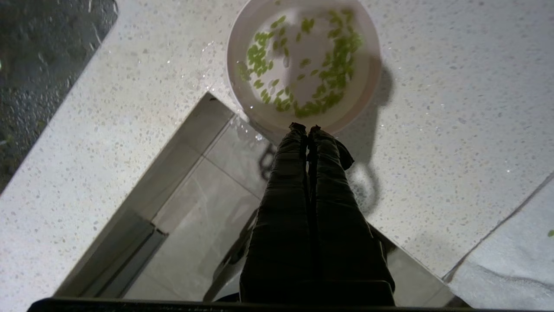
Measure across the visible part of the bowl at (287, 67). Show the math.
Actual span ≈ 12.1 cm
Endpoints: (226, 67), (381, 67)
Span in the image = 381 - 226 = 155 px
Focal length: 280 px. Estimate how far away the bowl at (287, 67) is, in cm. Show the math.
Depth = focal length × actual span / span in the image = 280 × 12.1 / 155 = 21.9 cm
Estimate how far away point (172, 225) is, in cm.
132.7
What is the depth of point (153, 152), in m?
0.274
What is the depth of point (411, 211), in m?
0.291
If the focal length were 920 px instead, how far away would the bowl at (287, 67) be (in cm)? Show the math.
Depth = focal length × actual span / span in the image = 920 × 12.1 / 155 = 71.8 cm
